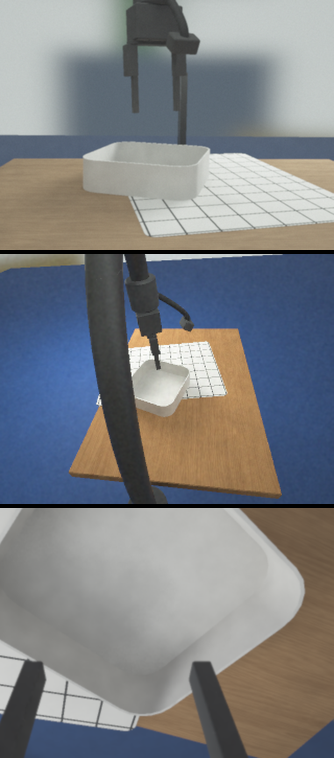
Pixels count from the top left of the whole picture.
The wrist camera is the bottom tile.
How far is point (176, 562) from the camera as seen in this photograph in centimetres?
22.9

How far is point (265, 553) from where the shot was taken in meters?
0.235

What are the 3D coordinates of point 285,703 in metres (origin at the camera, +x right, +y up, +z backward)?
(0.133, -0.078, -0.357)

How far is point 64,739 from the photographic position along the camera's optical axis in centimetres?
134.2

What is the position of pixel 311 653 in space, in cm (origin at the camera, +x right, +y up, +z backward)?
(14.5, -1.7, -31.3)

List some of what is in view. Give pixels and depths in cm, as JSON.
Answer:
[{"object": "bin", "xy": [129, 567], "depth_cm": 22.5}]

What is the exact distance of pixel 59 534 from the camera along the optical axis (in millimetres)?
200

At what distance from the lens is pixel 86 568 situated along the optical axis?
220 millimetres

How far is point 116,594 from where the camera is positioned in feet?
0.783

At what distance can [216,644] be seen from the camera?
25.7cm

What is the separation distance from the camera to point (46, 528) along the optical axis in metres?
0.195
